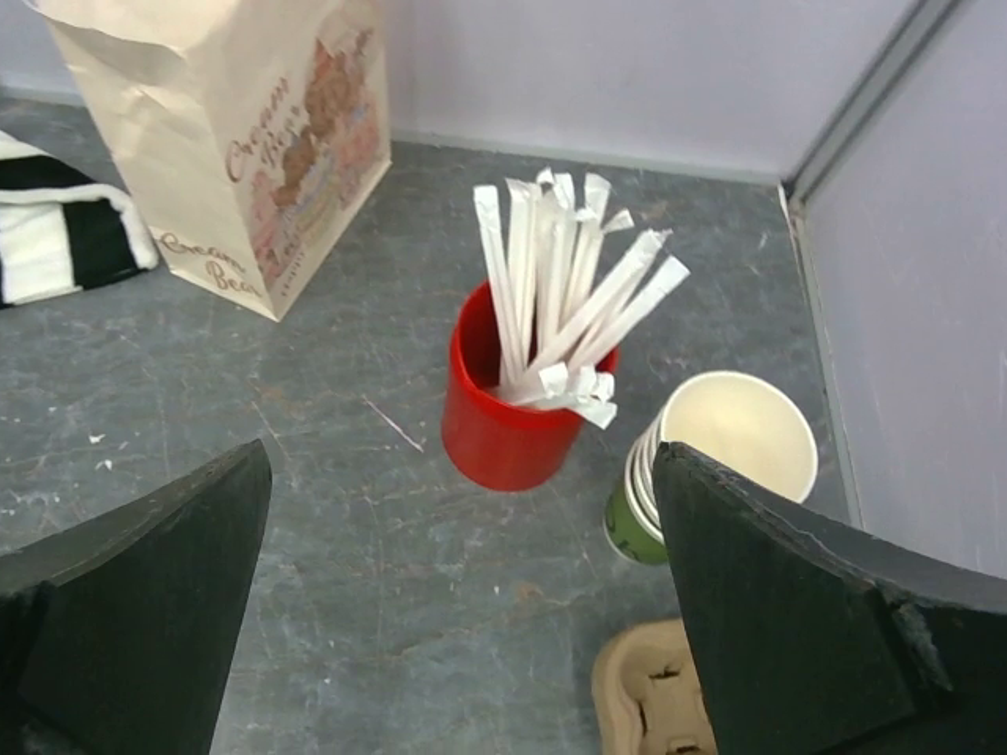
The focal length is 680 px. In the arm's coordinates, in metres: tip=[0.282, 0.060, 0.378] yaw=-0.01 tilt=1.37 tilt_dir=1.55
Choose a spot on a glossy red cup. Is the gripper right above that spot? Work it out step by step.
Glossy red cup: at (505, 441)
Spot straight below the gripper: (431, 645)
Error right in the image ≈ 0.043 m
Error up in the image ≈ 0.114 m
Image right, in the arm's axes = (cos(yaw), sin(yaw)) = (cos(-0.01), sin(-0.01)) = (1.000, -0.010)
Image up, in the arm's axes = (-sin(yaw), cos(yaw)) = (0.010, 1.000)
Move = error right × image right + error up × image up = 0.043 × (1.000, -0.010) + 0.114 × (0.010, 1.000) = (0.044, 0.114) m
Goal = tip + move = (0.282, 0.060) + (0.044, 0.114) = (0.326, 0.174) m
Length of the move = √(0.044² + 0.114²) = 0.122 m
Lined up (within 0.02 m)? 0.122 ≥ 0.02, so no
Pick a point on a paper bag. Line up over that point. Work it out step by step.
Paper bag: at (232, 87)
Spot straight below the gripper: (431, 645)
Error right in the image ≈ -0.128 m
Error up in the image ≈ 0.275 m
Image right, in the arm's axes = (cos(yaw), sin(yaw)) = (cos(-0.01), sin(-0.01)) = (1.000, -0.010)
Image up, in the arm's axes = (-sin(yaw), cos(yaw)) = (0.010, 1.000)
Move = error right × image right + error up × image up = -0.128 × (1.000, -0.010) + 0.275 × (0.010, 1.000) = (-0.125, 0.276) m
Goal = tip + move = (0.282, 0.060) + (-0.125, 0.276) = (0.157, 0.336) m
Length of the move = √((-0.125)² + 0.276²) = 0.303 m
Lined up to begin with (within 0.02 m)? 0.303 ≥ 0.02, so no
